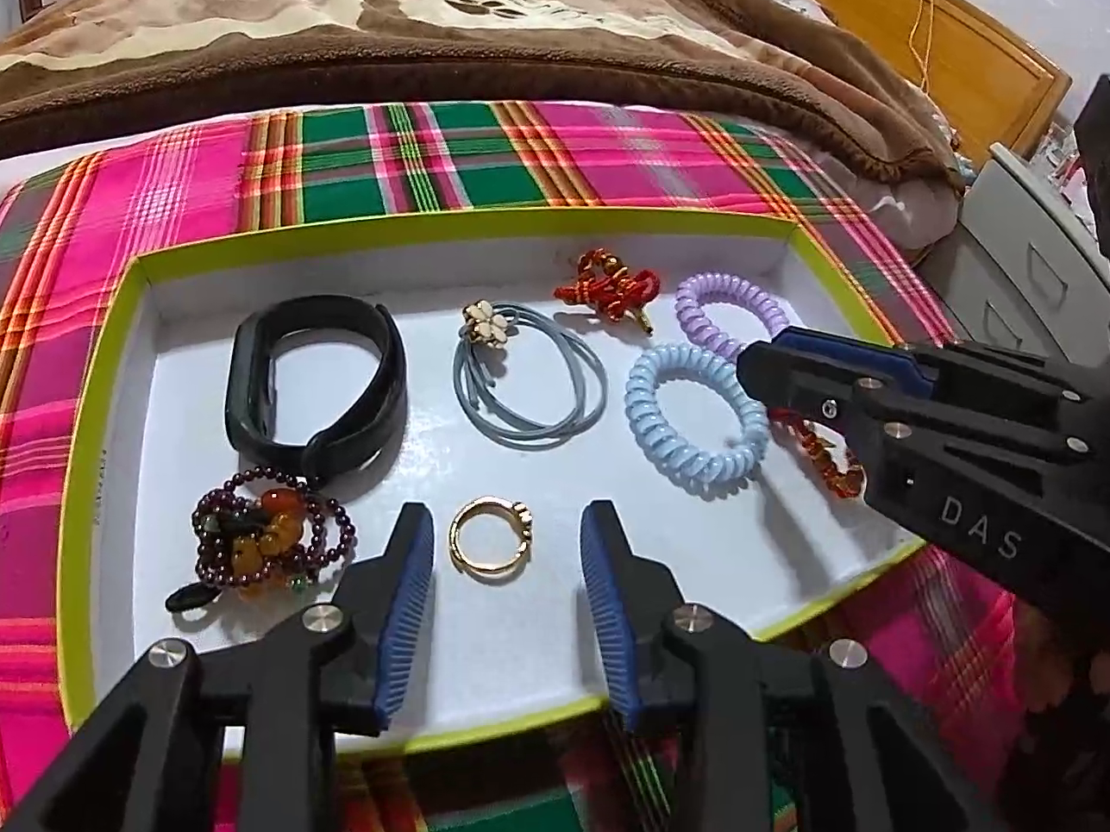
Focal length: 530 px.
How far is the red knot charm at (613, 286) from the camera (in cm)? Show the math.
Actual span ≈ 2.3 cm
Edges: (600, 318), (624, 264)
Span in pixels = sqrt((624 - 600)^2 + (318 - 264)^2) = 59 px
Depth = focal length * actual span / span in pixels = 530 * 2.3 / 59 = 20.7 cm
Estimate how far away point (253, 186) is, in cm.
22.3
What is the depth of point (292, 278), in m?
0.171
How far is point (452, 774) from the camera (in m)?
0.103
